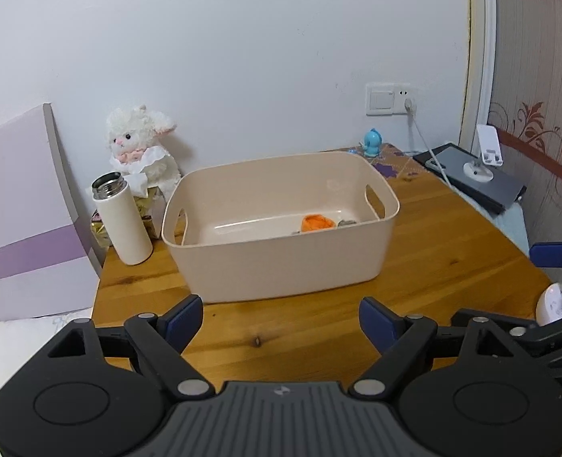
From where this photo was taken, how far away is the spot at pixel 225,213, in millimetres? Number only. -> 521
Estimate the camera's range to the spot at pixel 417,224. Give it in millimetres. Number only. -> 503
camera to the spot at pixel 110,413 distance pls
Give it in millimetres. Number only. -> 45
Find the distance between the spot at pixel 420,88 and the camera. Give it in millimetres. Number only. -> 737
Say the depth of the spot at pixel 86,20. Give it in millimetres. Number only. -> 425
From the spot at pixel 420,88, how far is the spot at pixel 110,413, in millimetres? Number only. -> 933
